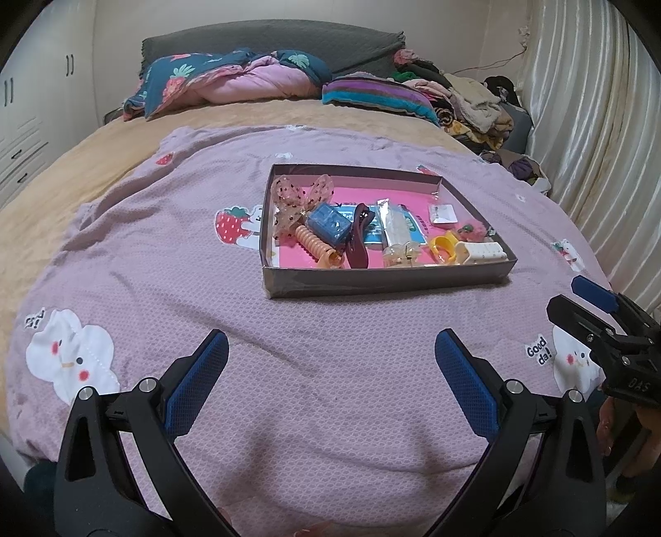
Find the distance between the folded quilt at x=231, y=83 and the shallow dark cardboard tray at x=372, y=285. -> approx 1.22 m
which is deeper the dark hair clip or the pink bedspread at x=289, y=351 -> Looks like the dark hair clip.
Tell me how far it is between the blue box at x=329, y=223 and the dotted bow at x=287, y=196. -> It comes to 0.07 m.
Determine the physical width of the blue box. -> That'd be about 0.05 m.
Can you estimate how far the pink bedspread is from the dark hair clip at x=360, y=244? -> About 0.13 m, straight-line.
